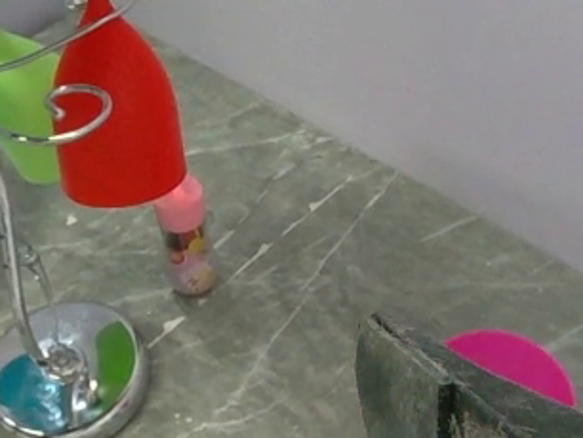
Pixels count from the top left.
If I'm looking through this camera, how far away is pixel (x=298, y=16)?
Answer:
76.3 cm
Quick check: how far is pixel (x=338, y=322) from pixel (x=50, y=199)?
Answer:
34.0 cm
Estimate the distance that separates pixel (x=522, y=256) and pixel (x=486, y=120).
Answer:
13.2 cm
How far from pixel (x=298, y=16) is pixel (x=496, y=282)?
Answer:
32.1 cm
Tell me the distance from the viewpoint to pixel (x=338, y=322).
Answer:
67.1 cm
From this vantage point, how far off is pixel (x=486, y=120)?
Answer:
67.7 cm
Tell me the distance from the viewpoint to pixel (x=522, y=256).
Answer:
71.6 cm
